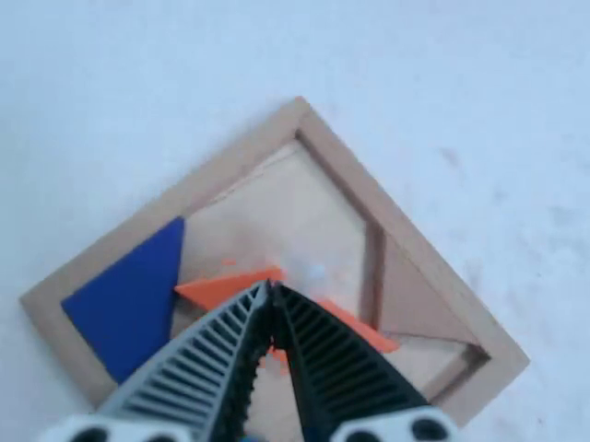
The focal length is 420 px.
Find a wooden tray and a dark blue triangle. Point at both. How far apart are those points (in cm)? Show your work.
Wooden tray: pixel (286, 198), depth ~ 15.6 cm
Dark blue triangle: pixel (122, 310), depth ~ 13.7 cm
Offset across the image ~ 6.6 cm
Depth offset = 15.6 - 13.7 = 1.9 cm
Total distance = sqrt(offset across the image**2 + depth offset**2) = sqrt(6.6**2 + 1.9**2) = 6.9 cm
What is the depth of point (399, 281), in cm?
14.9
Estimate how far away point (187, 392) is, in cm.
8.4
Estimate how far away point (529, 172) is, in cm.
16.4
